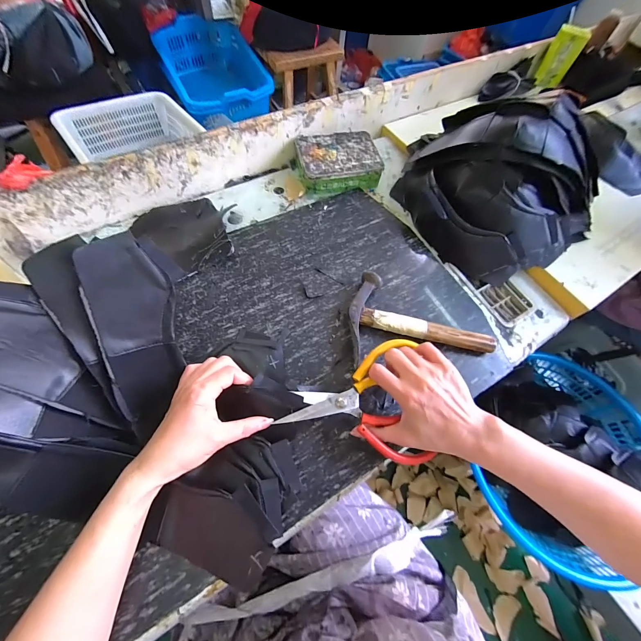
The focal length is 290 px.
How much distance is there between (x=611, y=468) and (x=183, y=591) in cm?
96.2

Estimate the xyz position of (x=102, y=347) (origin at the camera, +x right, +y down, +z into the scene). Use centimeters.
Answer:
(-21.5, 2.7, 28.2)

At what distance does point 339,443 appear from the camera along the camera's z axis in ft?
1.13

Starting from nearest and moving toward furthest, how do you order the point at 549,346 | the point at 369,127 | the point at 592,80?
the point at 369,127 < the point at 592,80 < the point at 549,346

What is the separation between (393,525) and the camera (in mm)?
444

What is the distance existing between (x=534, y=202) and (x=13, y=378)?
689 mm

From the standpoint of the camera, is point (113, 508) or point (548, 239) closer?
point (113, 508)

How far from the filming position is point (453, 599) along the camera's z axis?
0.39m

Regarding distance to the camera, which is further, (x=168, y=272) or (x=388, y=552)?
(x=388, y=552)

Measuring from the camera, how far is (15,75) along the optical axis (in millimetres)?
931

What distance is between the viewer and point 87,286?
0.26m

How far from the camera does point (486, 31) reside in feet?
5.45

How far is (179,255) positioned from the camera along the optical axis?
425 millimetres

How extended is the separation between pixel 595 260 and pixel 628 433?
2.531ft

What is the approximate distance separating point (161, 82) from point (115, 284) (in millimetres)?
1814

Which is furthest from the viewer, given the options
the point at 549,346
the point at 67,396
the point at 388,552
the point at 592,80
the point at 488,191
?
the point at 549,346

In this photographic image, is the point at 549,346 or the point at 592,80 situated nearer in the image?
the point at 592,80

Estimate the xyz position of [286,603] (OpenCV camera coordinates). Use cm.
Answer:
(-4.7, 38.8, 39.1)

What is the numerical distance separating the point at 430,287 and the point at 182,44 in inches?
70.71

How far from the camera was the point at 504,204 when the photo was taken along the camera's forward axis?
0.44m

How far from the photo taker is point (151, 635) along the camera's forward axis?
11.04 inches

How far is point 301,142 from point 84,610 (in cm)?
66.0

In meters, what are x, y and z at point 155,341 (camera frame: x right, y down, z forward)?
(-0.180, 0.022, 0.310)
